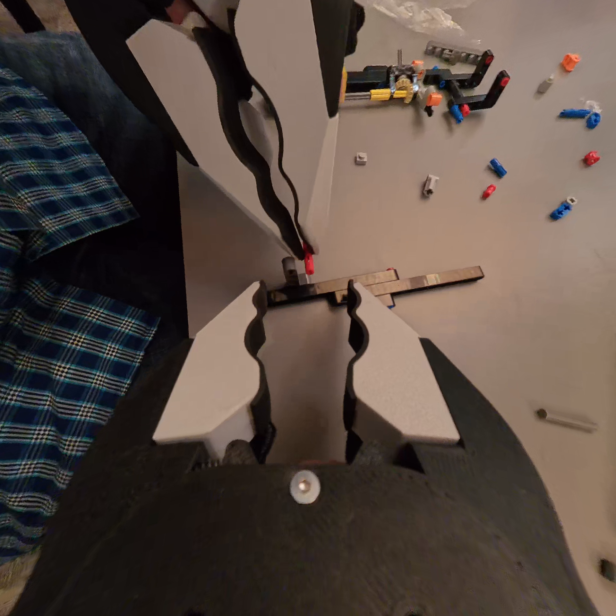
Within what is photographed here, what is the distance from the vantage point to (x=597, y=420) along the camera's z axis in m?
0.149

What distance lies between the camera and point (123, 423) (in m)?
0.064

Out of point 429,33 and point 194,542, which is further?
point 429,33

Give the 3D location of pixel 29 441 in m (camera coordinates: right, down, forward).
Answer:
(-0.170, 0.082, 0.158)

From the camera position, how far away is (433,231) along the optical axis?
0.613 ft

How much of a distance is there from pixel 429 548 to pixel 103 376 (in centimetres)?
20.4

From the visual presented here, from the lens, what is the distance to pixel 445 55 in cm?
24.3

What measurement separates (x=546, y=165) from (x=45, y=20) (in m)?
2.300

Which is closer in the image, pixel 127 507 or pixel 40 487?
pixel 127 507

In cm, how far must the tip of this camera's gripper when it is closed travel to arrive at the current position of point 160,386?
9.7

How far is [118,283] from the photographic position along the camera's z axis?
0.665 feet

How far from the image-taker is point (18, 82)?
21.4cm

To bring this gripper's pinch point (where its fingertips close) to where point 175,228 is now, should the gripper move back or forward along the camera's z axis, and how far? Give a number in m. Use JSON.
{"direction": "forward", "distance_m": 0.137}

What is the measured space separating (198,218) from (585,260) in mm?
275

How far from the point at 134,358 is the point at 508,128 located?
35.1cm

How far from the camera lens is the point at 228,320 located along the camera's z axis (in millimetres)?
100

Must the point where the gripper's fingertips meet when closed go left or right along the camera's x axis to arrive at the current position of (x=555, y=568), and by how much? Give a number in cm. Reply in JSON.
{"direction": "right", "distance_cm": 4.1}

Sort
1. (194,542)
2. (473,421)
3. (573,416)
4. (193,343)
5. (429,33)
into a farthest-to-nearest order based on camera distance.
(429,33), (573,416), (193,343), (473,421), (194,542)

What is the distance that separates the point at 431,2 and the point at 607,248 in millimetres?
301

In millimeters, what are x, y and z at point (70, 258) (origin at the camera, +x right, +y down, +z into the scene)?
(-185, -39, 201)

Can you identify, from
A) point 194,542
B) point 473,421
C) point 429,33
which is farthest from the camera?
point 429,33

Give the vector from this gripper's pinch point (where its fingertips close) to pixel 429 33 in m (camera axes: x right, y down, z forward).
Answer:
(0.122, -0.261, 0.108)

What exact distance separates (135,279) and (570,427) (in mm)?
308

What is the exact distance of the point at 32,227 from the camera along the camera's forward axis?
13.7 centimetres

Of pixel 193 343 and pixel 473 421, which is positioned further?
pixel 193 343

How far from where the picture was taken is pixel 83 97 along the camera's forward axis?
0.240 metres

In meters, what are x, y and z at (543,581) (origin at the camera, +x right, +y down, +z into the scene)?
(0.038, 0.044, 0.042)
